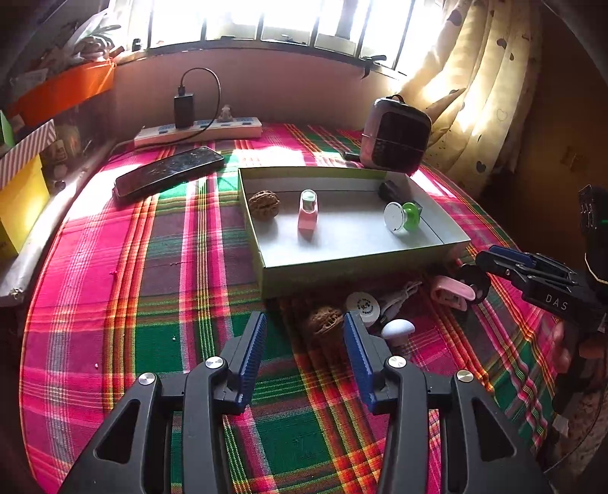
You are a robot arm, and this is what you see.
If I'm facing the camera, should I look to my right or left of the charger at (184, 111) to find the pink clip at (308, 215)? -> left
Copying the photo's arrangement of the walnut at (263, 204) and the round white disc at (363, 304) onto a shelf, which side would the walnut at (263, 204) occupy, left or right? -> left
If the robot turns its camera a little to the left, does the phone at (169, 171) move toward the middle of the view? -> yes
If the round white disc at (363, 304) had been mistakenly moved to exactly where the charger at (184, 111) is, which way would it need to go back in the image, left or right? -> right
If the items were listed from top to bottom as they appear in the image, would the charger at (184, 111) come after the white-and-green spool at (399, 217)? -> no
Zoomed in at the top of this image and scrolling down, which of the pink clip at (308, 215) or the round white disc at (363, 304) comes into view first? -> the pink clip
